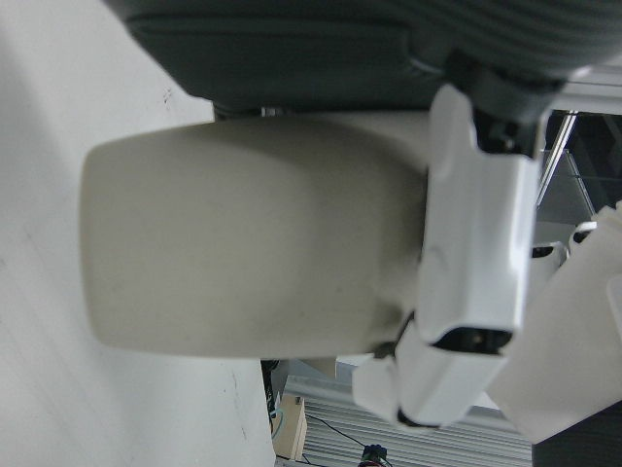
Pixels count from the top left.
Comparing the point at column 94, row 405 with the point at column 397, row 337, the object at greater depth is the point at column 94, row 405.
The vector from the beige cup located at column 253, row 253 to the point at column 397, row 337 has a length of 1.5 inches.
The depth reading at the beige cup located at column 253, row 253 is 3.8 inches.
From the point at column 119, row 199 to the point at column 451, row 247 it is 2.9 inches.
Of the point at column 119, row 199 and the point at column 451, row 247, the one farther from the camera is the point at column 119, row 199.
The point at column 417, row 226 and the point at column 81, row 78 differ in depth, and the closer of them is the point at column 417, row 226.
